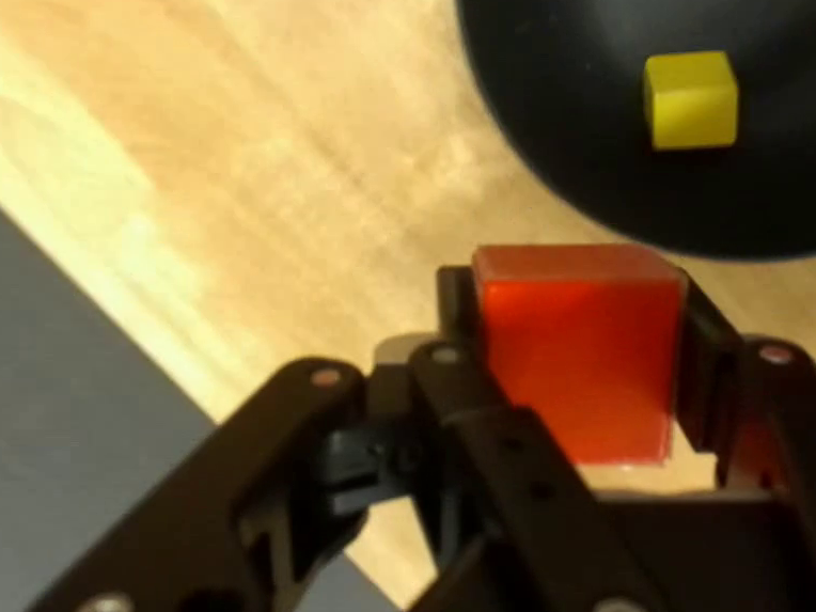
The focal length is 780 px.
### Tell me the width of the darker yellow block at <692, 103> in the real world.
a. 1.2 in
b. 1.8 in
a. 1.2 in

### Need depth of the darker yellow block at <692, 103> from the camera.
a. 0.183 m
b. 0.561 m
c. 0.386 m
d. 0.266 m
d. 0.266 m

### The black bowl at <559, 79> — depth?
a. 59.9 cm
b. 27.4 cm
b. 27.4 cm

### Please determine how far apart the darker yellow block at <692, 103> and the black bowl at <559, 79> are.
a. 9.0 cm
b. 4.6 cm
b. 4.6 cm

